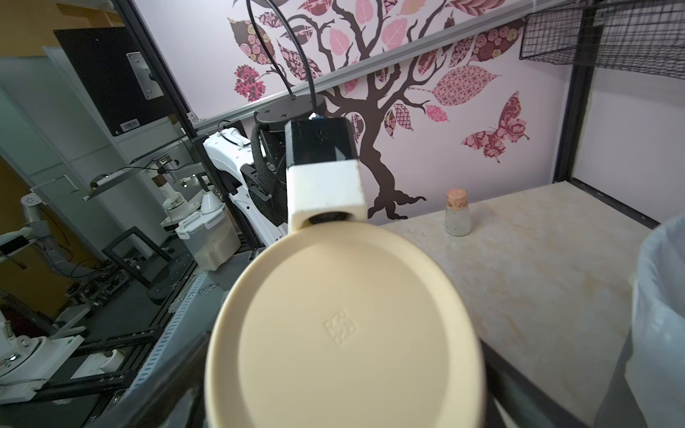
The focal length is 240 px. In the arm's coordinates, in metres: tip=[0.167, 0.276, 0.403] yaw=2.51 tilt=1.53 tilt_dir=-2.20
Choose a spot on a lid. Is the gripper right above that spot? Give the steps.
Lid: at (343, 342)
Going straight down, the gripper lands at: (335, 342)
Gap right in the image ≈ 0.008 m
Gap up in the image ≈ -0.016 m
Image right, in the arm's axes = (cos(yaw), sin(yaw)) = (cos(2.51), sin(2.51)) = (-0.807, 0.590)
Image up, in the arm's axes = (-sin(yaw), cos(yaw)) = (-0.590, -0.807)
Move = gap right * image right + gap up * image up = 0.008 * (-0.807, 0.590) + (-0.016) * (-0.590, -0.807) = (0.003, 0.018) m
Goal = tip + move = (0.167, 0.276) + (0.003, 0.018) = (0.170, 0.294) m
Distance to move = sqrt(0.003^2 + 0.018^2) = 0.018 m
Lined up (within 0.02 m)? 0.018 < 0.02, so yes
